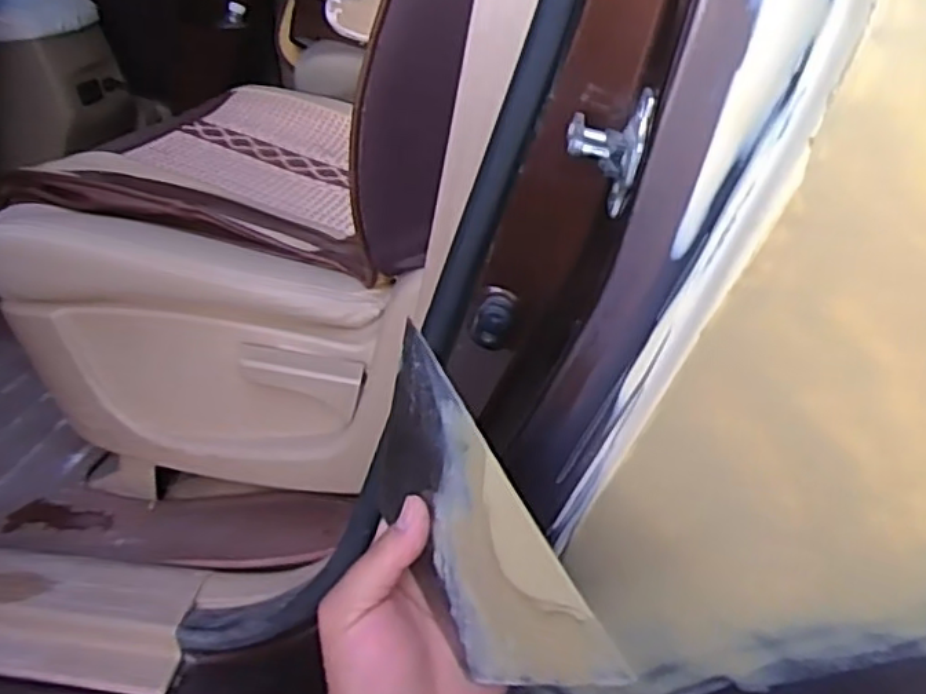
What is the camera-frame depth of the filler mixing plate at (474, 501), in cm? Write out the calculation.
Opposite edges: (405, 331), (625, 684)
Real span across the view: about 19.6 cm
Apparent span = sqrt((625 - 405)^2 + (684 - 331)^2) = 416 px
Focal length: about 780 px
Distance from the camera = focal length * real span / apparent span = 780 * 19.6 / 416 = 36.8 cm
